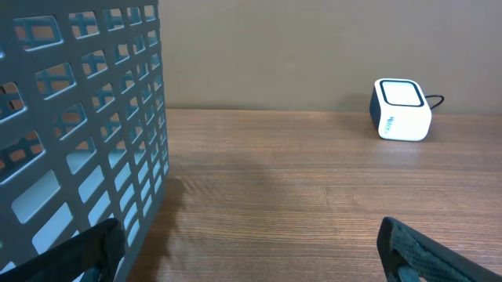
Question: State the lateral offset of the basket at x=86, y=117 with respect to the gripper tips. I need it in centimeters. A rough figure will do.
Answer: 10 centimeters left, roughly.

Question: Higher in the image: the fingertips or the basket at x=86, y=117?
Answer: The basket at x=86, y=117 is higher in the image.

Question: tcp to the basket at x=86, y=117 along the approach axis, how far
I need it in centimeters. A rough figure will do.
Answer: Something like 8 centimeters.

